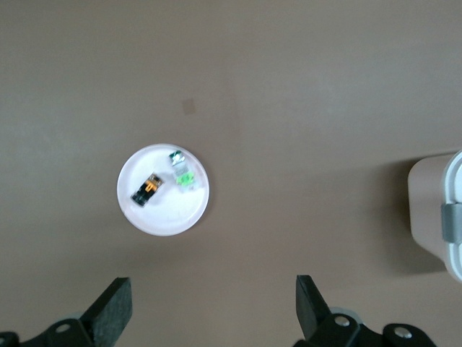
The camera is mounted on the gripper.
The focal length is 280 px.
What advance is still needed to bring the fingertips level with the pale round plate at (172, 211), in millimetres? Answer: 421 millimetres.
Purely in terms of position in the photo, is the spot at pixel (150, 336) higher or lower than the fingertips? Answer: Lower.
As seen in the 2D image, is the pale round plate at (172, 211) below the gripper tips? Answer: No.
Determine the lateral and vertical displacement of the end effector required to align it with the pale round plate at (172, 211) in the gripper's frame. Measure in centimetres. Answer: Left: 11.9 centimetres, then down: 4.8 centimetres.
